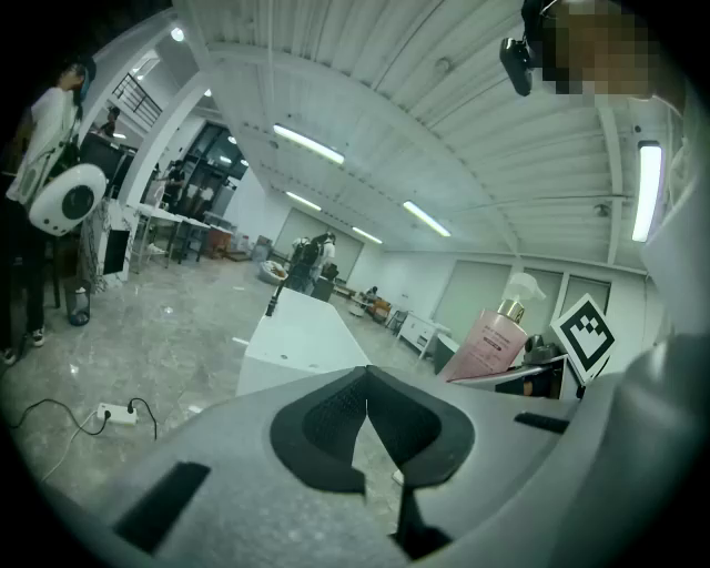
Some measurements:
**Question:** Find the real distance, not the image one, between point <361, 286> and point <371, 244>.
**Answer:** 1.77 m.

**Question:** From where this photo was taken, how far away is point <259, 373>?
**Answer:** 0.67 m.

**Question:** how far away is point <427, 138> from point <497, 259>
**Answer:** 3.01 m.

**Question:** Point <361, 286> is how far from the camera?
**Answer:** 6.62 m.

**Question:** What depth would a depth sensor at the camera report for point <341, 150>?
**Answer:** 2.53 m.

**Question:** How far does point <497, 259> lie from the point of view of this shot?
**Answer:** 3.12 m.

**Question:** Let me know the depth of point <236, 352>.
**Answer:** 1.28 m.

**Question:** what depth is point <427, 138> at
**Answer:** 1.54 m.

